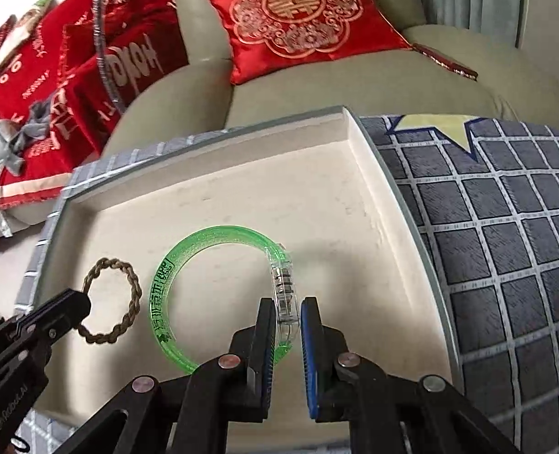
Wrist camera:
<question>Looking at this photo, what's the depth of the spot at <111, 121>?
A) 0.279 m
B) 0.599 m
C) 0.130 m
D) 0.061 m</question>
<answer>B</answer>
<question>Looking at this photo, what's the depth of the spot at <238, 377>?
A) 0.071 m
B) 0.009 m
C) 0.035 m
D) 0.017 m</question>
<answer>A</answer>
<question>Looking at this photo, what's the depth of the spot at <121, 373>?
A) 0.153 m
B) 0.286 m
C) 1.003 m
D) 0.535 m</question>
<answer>A</answer>
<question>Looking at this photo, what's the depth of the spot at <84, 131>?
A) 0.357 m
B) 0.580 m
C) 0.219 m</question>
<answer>B</answer>
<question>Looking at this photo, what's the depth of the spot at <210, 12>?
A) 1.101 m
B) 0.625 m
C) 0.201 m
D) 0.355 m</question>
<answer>B</answer>
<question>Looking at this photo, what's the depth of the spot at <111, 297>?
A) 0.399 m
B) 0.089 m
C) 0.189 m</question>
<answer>C</answer>
